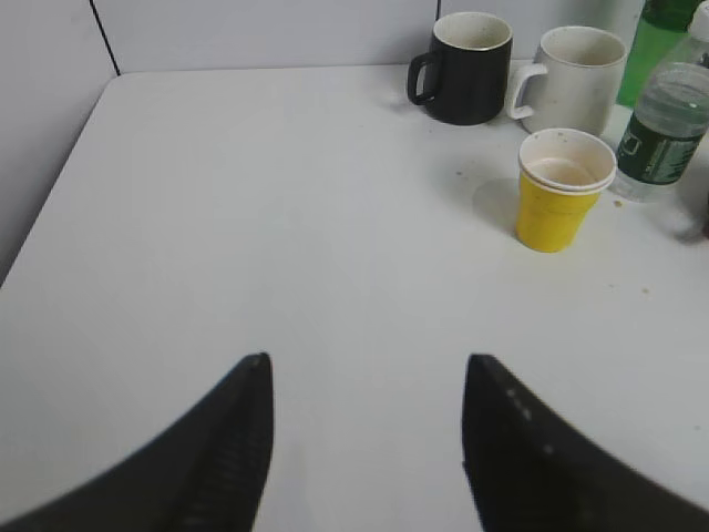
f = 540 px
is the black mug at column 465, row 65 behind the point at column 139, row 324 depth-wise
Yes

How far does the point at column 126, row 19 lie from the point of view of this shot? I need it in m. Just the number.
0.61

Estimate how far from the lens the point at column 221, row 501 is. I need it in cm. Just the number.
8

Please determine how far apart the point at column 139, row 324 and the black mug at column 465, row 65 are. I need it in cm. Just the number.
38

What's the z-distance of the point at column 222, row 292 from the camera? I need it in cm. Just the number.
43

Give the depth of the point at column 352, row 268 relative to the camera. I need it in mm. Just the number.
451

